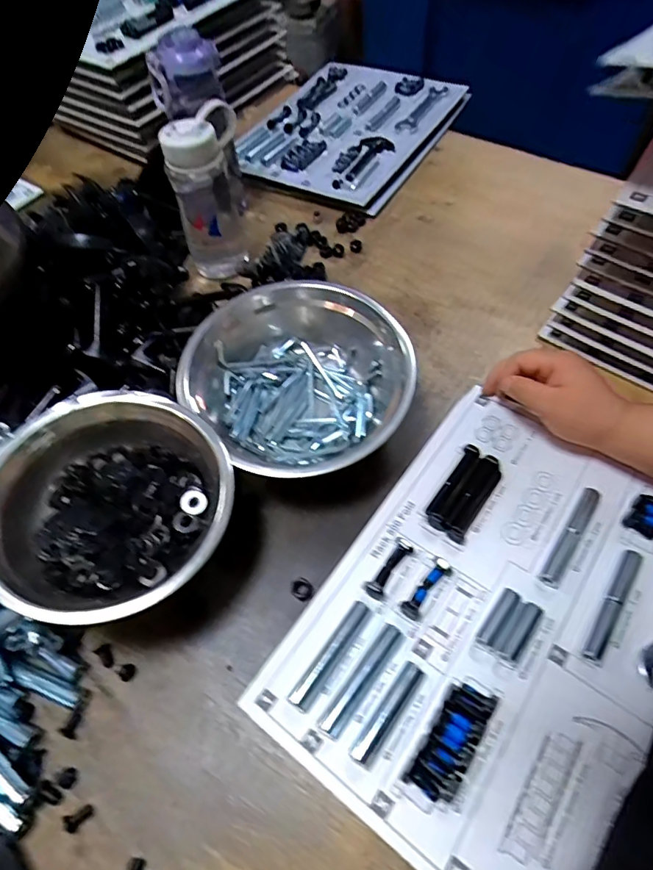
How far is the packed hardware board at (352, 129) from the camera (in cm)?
81.0
